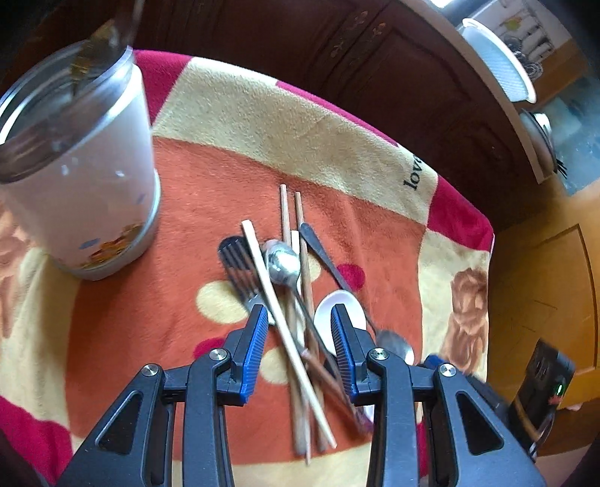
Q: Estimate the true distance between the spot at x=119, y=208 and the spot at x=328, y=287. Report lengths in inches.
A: 6.7 in
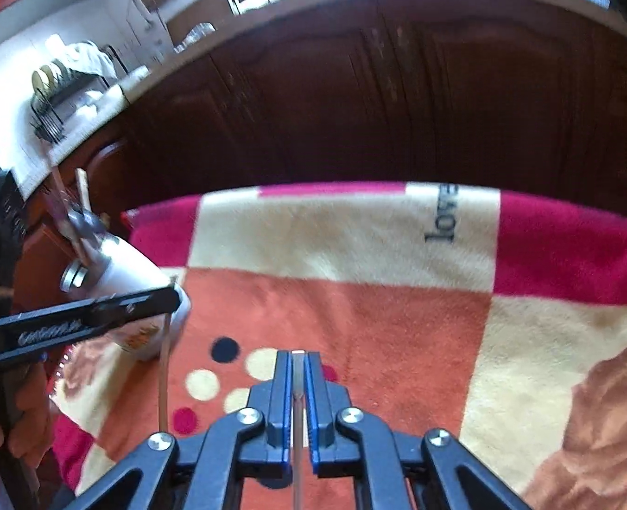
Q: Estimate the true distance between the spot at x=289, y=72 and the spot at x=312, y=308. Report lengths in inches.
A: 21.1 in
